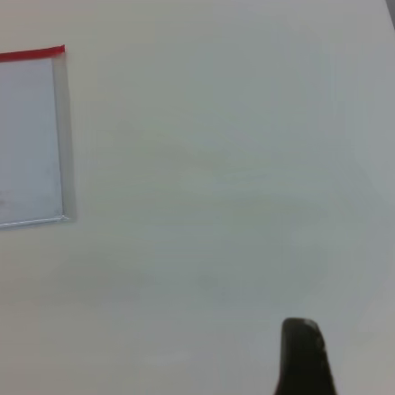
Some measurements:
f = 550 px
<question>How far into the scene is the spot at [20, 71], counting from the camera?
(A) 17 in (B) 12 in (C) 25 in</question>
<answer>C</answer>
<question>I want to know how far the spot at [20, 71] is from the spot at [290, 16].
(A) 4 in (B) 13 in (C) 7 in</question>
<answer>B</answer>
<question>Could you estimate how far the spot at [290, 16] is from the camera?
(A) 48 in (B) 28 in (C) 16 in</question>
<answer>B</answer>
